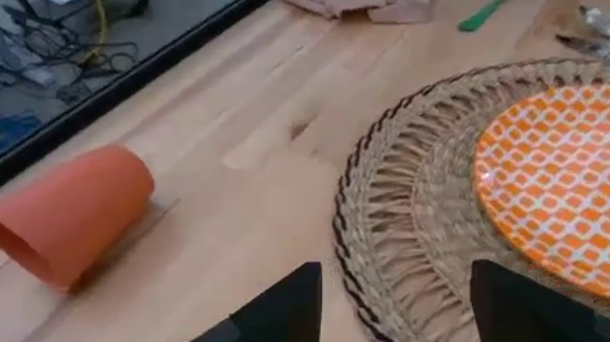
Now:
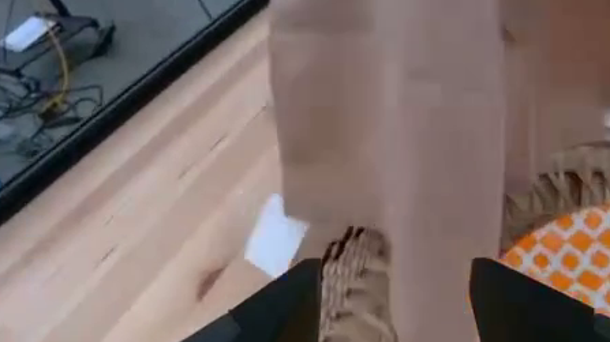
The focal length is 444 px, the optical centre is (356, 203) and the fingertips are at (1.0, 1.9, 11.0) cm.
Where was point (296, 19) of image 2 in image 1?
out of view
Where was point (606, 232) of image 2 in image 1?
[576, 102]
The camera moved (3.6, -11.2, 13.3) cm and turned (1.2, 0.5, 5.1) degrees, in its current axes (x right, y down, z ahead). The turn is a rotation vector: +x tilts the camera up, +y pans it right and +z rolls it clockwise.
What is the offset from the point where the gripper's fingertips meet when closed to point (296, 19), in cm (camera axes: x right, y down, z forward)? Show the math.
Match in image 1: out of view, so can't triangulate
Estimated depth: about 17.3 cm
Right of the camera = (x - centre x) * depth / focal length = (296 - 356) * 17.3 / 444 = -2.3 cm
Down from the camera = (y - centre y) * depth / focal length = (19 - 203) * 17.3 / 444 = -7.2 cm
Offset = (right, down, depth) - fingertips = (-2.3, -7.2, 17.3) - (1.0, 1.9, 11.0) = (-3.3, -9.1, 6.3) cm
Would closing now pinch that exact spot? no
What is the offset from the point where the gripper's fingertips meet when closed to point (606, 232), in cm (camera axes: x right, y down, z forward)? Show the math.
Match in image 1: (576, 102)
Lens distortion: small
With the camera's turn undone = (576, 102) rotated by (-1.2, -0.5, -5.1) degrees = (561, 93)
Disparity in y = 93 - 232 = -139 px
Pixels from centre = 93 - 203 = -110 px
Depth = (focal length * move down - pixels from centre * move ahead) / disparity = (444 * (-11.2) - (-110) * 13.3) / (-139) = (-4972.8 - (-1463)) / (-139) = -3509.8 / (-139) = 25.3 cm
Right of the camera: about 14.4 cm
Down from the camera: about 1.7 cm
Offset = (right, down, depth) - fingertips = (14.4, 1.7, 25.3) - (1.0, 1.9, 11.0) = (13.4, -0.2, 14.3) cm
Would closing now pinch that exact spot? no
